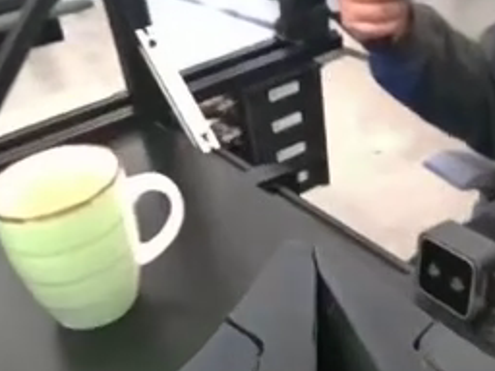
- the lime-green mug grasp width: 4 inches
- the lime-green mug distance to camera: 15 inches
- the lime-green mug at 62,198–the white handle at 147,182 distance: 2 inches
